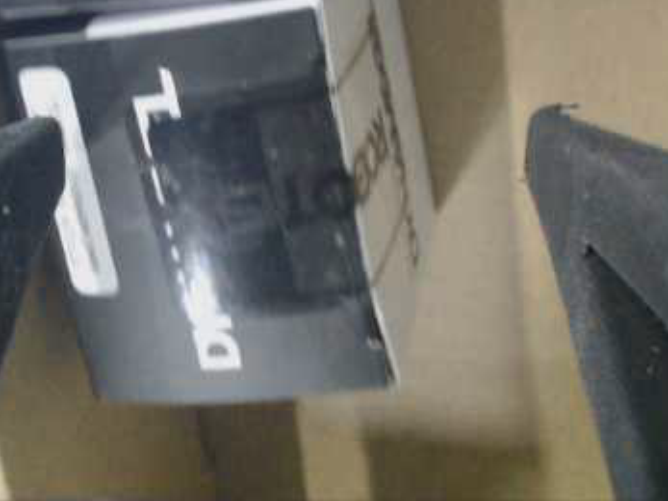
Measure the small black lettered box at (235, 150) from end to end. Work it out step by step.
Actual size ≈ 5.9 cm
Edges: (198, 5), (298, 394)
Size in the image = √((298 − 198)² + (394 − 5)²) = 402 px
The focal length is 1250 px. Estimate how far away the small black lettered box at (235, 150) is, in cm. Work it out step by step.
Distance from the camera = focal length × actual size ÷ size in the image = 1250 × 5.9 ÷ 402 = 18.3 cm
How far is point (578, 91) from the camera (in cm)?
21.0
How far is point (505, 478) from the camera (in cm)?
24.2
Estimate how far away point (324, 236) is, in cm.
17.5
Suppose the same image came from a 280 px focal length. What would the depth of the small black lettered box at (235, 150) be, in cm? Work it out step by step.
Distance from the camera = focal length × actual size ÷ size in the image = 280 × 5.9 ÷ 402 = 4.1 cm
